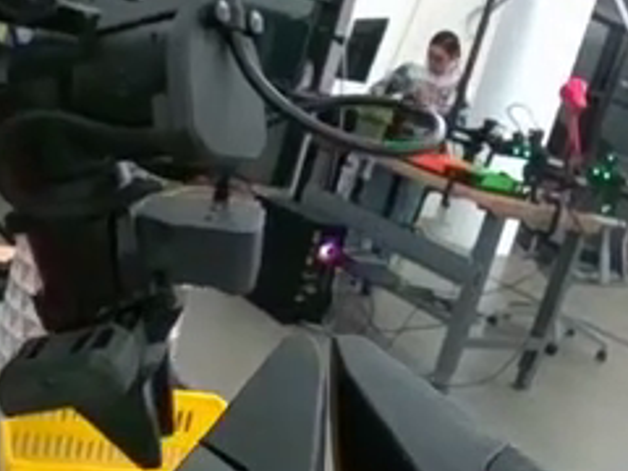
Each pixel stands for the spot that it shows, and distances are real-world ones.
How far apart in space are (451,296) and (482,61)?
1.273m

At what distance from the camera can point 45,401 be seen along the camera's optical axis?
34.5cm

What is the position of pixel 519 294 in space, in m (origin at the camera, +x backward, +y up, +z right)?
(-3.830, -0.260, 0.902)

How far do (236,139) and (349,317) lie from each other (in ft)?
11.134

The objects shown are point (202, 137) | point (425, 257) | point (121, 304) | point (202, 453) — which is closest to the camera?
point (202, 453)

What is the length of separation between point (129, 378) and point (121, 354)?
0.035ft

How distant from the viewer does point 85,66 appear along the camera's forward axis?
0.351 meters

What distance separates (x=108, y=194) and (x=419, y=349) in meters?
3.277

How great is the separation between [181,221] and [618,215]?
355.3cm

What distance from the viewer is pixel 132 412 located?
1.325 feet

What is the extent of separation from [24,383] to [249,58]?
16.6 centimetres

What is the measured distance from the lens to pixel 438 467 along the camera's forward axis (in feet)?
0.235

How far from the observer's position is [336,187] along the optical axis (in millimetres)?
4053

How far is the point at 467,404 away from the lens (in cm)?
311.1

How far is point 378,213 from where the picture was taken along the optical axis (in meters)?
3.928

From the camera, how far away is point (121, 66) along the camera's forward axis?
0.343 metres

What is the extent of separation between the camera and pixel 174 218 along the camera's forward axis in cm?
39.3

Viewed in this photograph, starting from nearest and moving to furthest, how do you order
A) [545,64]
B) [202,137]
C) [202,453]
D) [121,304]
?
[202,453]
[202,137]
[121,304]
[545,64]

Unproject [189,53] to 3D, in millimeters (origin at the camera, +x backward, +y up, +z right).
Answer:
(-332, 72, -49)

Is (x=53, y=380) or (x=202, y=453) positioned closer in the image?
(x=202, y=453)

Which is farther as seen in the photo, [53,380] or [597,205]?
[597,205]

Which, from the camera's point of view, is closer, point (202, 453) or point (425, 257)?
point (202, 453)

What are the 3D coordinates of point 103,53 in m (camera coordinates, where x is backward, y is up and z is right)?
(-0.348, 0.075, -0.088)
